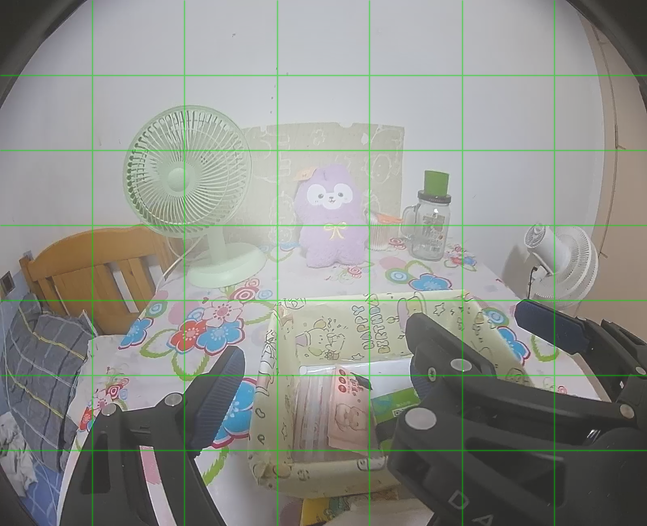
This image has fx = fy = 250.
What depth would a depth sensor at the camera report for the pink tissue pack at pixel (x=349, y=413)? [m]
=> approx. 0.195 m
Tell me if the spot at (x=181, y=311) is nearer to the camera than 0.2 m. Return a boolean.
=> false
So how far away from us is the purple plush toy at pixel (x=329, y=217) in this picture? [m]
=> approx. 0.454 m
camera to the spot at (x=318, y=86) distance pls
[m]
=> approx. 0.412 m
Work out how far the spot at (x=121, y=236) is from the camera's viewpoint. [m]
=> approx. 0.484 m
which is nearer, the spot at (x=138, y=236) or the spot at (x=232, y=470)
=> the spot at (x=232, y=470)
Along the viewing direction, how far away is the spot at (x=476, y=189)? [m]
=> approx. 0.560 m
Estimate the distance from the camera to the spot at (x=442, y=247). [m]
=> approx. 0.477 m
